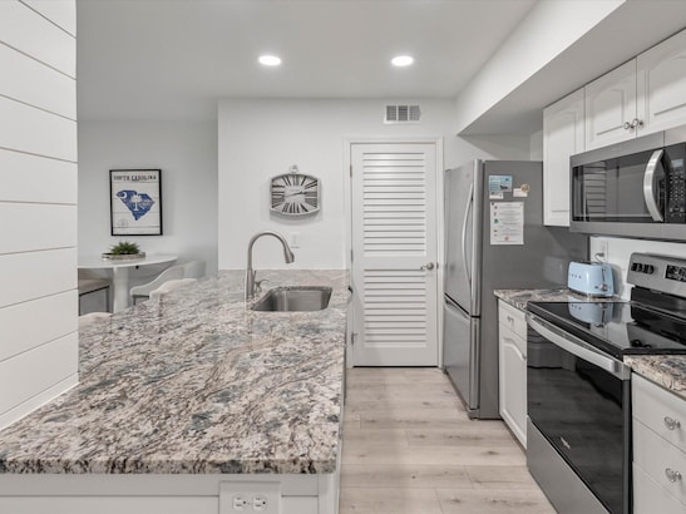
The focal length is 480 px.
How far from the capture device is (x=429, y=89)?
12.2ft

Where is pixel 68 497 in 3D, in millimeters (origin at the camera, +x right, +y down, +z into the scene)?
(-471, 411, 811)

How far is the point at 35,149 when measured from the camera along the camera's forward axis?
915 mm

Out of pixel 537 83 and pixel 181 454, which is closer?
pixel 181 454

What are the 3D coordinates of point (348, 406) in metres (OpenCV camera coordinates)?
(0.03, 1.03, 3.26)

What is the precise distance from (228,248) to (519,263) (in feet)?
7.51

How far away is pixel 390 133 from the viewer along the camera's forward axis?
4022mm

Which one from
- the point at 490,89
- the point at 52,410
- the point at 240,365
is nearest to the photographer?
the point at 52,410

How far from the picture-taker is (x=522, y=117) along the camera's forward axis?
10.8 ft

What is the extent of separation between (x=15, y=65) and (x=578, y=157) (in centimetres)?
228

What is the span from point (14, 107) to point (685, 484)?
5.99 ft

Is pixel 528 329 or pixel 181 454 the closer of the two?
pixel 181 454

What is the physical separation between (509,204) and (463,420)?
1411 mm

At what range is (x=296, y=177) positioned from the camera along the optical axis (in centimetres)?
396

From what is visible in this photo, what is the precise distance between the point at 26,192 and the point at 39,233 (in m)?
0.08

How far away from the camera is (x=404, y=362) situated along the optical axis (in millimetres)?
4101

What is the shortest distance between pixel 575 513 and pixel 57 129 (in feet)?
7.05

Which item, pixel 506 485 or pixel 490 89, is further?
pixel 490 89

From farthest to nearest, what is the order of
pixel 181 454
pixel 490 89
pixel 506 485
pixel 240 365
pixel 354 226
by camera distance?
pixel 354 226
pixel 490 89
pixel 506 485
pixel 240 365
pixel 181 454

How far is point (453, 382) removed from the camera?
3650mm

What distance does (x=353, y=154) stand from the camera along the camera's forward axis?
4.02 metres

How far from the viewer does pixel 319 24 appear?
250cm

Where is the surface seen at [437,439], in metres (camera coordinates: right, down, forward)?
(0.55, 1.07, 2.78)
